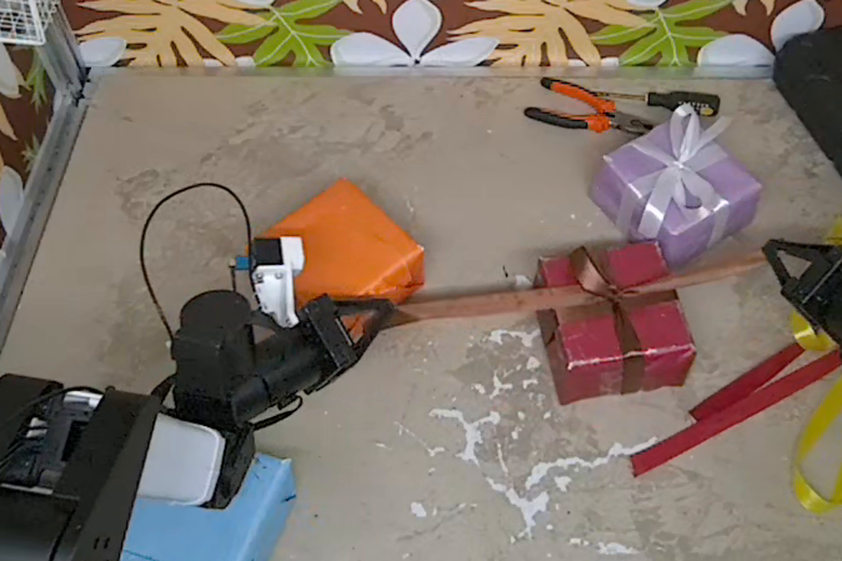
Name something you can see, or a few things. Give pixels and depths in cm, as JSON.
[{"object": "orange handled pliers", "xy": [607, 118], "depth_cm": 116.1}]
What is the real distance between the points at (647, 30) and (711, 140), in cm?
24.0
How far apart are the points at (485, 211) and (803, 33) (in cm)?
50.6
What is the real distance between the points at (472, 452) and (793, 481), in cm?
31.1
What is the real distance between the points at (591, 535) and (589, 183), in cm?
41.4
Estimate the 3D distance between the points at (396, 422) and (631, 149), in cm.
40.2
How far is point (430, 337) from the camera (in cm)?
98.8
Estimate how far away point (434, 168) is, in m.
1.141
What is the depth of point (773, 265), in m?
0.874
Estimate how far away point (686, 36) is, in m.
1.225
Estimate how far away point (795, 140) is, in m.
1.165
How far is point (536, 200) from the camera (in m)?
1.099
